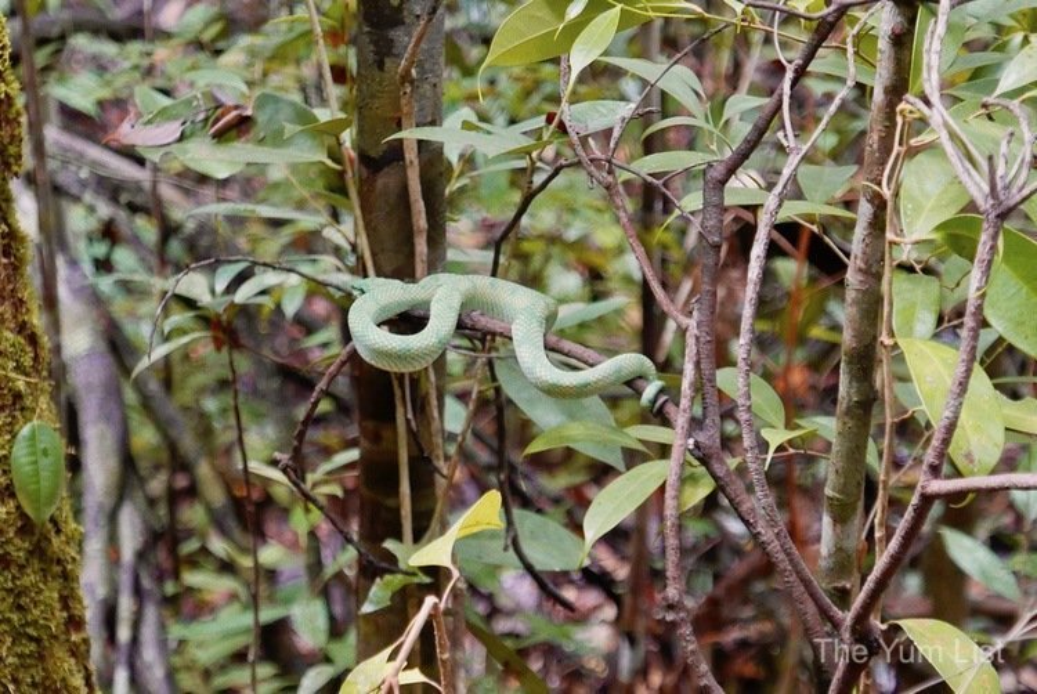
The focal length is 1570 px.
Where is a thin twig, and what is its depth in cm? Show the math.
Pixel: (750, 338)
Opposite edges: (791, 72), (812, 636)
Span in the image = √((812 − 791)² + (636 − 72)²) = 564 px
Actual span ≈ 28.3 cm
Depth = focal length × actual span / span in the image = 1570 × 28.3 / 564 = 78.8 cm
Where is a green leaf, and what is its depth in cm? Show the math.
Pixel: (762, 198)
Opposite edges: (685, 197), (855, 216)
Span in the image = √((855 − 685)² + (216 − 197)²) = 171 px
Actual span ≈ 9.8 cm
Depth = focal length × actual span / span in the image = 1570 × 9.8 / 171 = 90.0 cm
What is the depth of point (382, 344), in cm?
94.3
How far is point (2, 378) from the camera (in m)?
0.932
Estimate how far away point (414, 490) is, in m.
1.061
